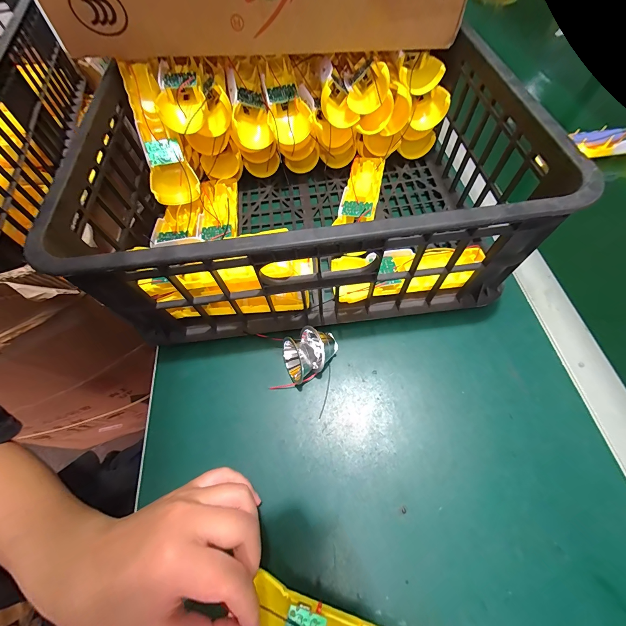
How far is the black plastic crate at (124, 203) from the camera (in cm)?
30.8
